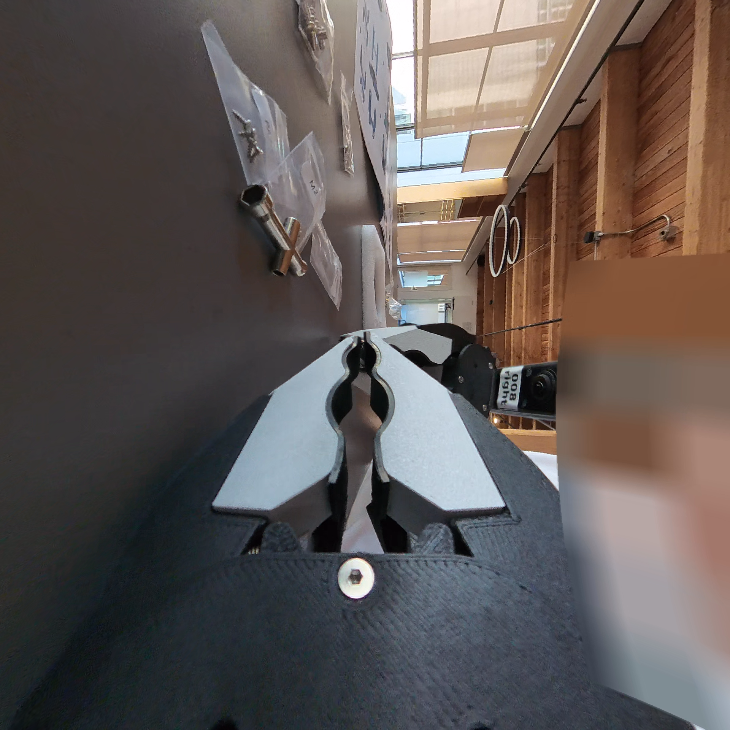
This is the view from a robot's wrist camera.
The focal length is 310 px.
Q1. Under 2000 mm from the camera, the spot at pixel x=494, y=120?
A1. Nope

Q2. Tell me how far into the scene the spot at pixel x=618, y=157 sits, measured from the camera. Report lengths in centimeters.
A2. Depth: 336.2 cm.

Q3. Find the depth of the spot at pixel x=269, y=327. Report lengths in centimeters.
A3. 12.9 cm from the camera.

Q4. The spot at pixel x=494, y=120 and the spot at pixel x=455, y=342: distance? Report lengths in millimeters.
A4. approx 5753 mm

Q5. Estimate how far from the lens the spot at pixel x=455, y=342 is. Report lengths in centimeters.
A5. About 27.2 cm from the camera.

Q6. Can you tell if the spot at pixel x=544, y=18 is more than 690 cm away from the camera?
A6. Nope

